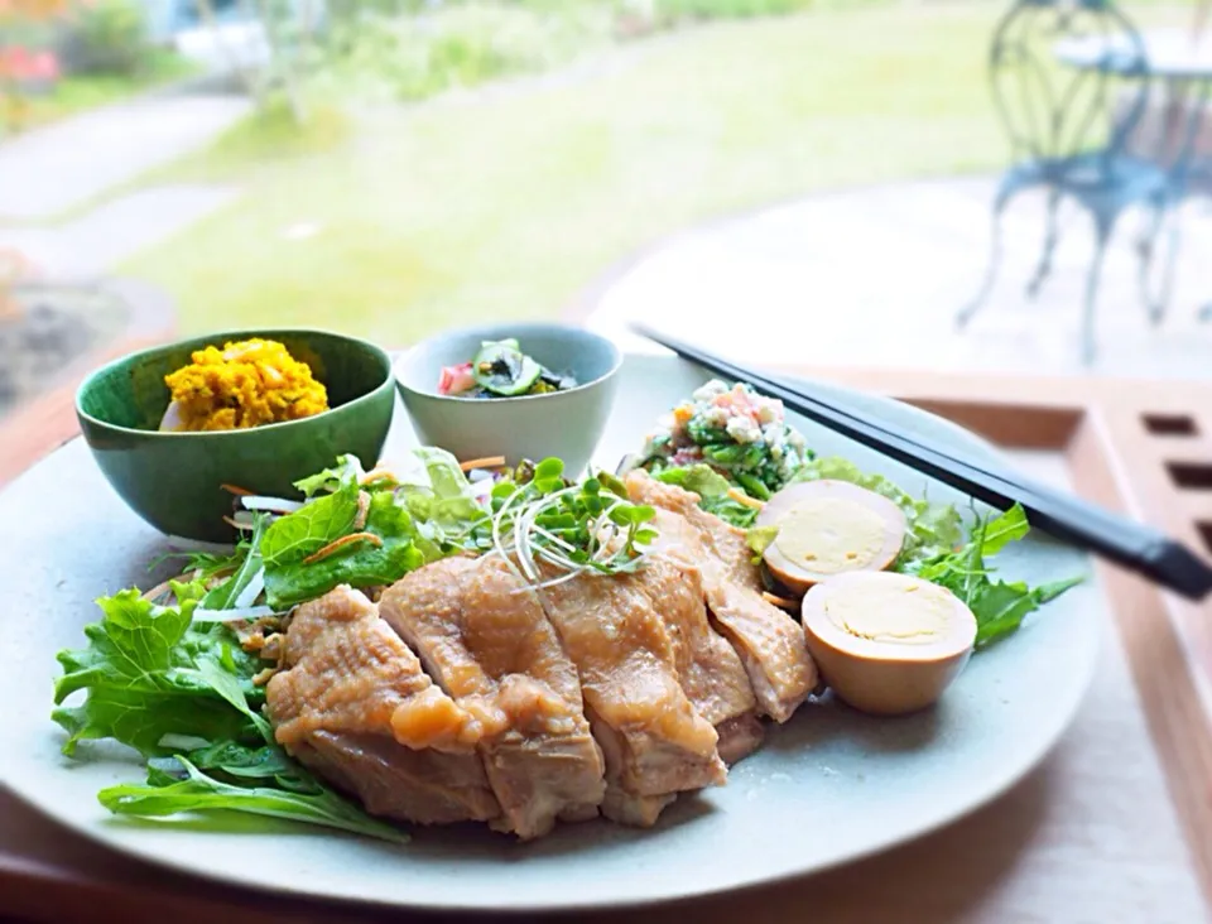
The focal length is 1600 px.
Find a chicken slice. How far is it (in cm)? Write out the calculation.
Position in the image: (504, 687)
Edges: (436, 563), (577, 816)
Apparent size = √((577 - 436)² + (816 - 563)²) = 290 px
Physical size ≈ 7.5 cm
Distance = focal length · physical size / apparent size = 1600 · 7.5 / 290 = 41.4 cm
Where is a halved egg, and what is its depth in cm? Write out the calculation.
Position in the image: (888, 639)
Edges: (803, 621), (968, 657)
Apparent size = √((968 - 803)² + (657 - 621)²) = 169 px
Physical size ≈ 4.7 cm
Distance = focal length · physical size / apparent size = 1600 · 4.7 / 169 = 44.5 cm
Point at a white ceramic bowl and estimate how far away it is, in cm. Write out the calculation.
Position in the image: (514, 415)
Edges: (400, 395), (612, 395)
Apparent size = 612 - 400 = 212 px
Physical size ≈ 7.4 cm
Distance = focal length · physical size / apparent size = 1600 · 7.4 / 212 = 55.8 cm
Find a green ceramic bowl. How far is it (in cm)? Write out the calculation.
Position in the image: (230, 456)
Edges: (94, 456), (394, 398)
Apparent size = √((394 - 94)² + (456 - 398)²) = 306 px
Physical size ≈ 10.0 cm
Distance = focal length · physical size / apparent size = 1600 · 10.0 / 306 = 52.3 cm
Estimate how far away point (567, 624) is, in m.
0.43
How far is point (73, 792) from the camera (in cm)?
40.4
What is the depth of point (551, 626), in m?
0.43
